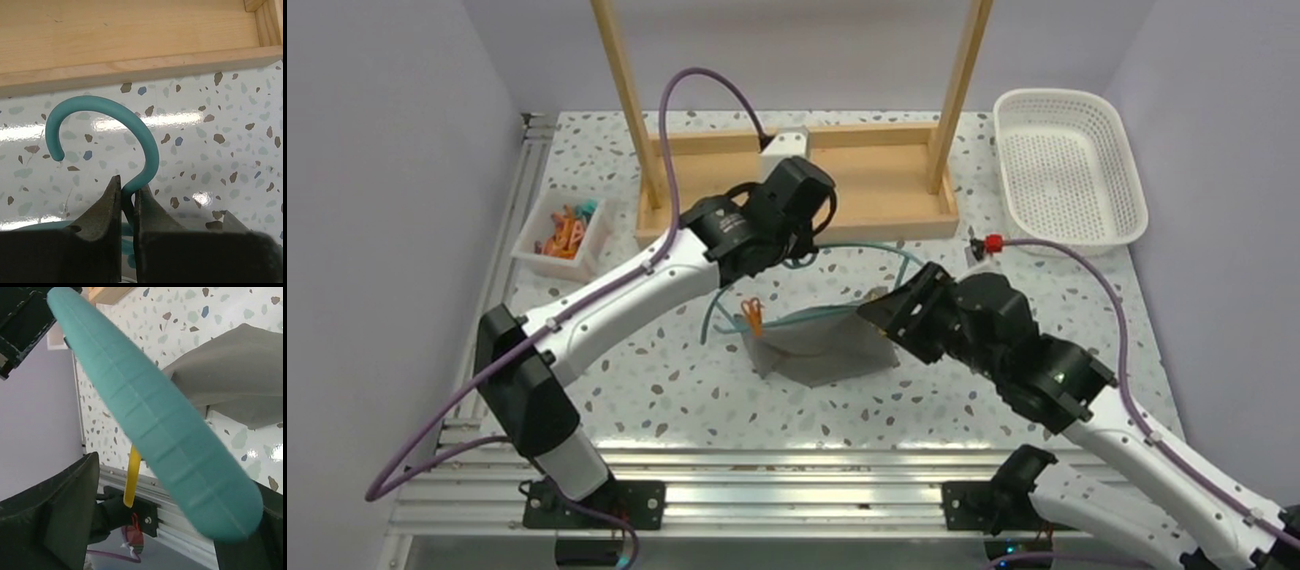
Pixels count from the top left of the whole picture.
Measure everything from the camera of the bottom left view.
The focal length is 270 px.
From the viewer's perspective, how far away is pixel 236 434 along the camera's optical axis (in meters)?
0.364

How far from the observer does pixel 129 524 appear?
1.945 feet

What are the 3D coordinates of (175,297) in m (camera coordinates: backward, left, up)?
(-0.419, -0.053, 0.203)

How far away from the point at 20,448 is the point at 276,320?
682 mm

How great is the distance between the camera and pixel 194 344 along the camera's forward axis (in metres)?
0.401

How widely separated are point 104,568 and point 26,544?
0.791 metres

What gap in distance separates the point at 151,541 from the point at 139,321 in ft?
1.421

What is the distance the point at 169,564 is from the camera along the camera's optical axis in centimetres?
51.8

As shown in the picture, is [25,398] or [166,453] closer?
[166,453]

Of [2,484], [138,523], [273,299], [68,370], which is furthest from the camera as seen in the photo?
[68,370]

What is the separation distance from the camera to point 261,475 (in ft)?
1.120

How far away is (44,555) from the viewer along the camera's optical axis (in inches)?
2.87

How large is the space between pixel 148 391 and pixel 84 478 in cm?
6.5

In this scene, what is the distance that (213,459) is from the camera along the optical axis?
2.20 inches

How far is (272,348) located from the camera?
0.298 metres

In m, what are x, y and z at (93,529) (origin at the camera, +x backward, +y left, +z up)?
(-0.513, 0.090, -0.189)

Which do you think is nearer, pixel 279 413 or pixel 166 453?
pixel 166 453

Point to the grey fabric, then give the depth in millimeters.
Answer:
[272, 381], 303 millimeters
